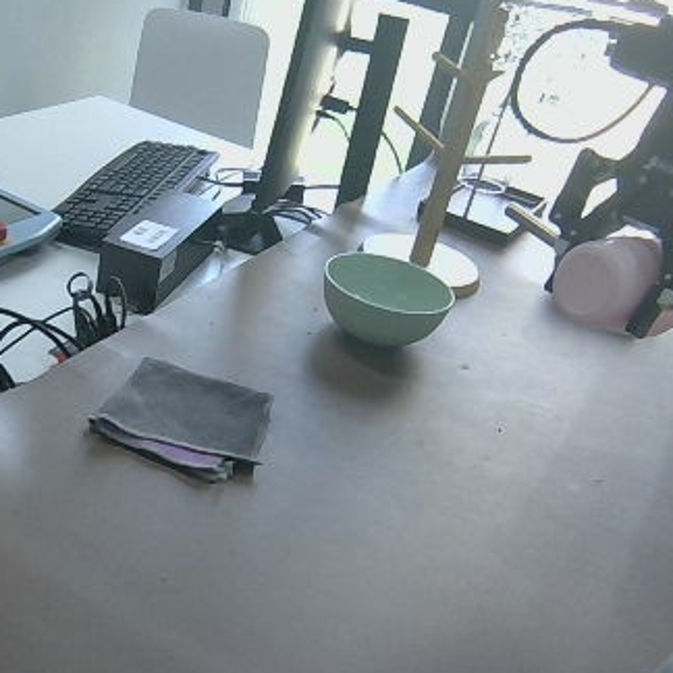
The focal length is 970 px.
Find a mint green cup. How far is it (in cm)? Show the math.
Position in the image: (389, 304)
Endpoints: (325, 288), (445, 315)
Size in the image = √((445 − 325)² + (315 − 288)²) = 123 px
Actual size ≈ 11.8 cm
Depth = focal length × actual size / size in the image = 970 × 11.8 / 123 = 93.1 cm
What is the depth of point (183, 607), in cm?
61.8
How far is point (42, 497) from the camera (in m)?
0.685
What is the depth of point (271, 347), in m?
0.935
